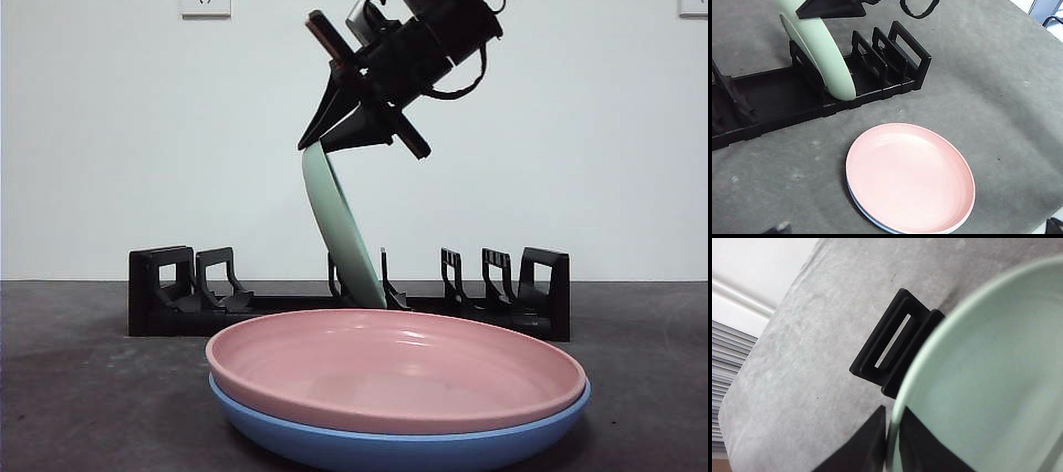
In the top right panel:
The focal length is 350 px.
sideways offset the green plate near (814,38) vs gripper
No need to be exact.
Left 0.14 meters.
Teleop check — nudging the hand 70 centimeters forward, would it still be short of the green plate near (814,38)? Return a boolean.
False
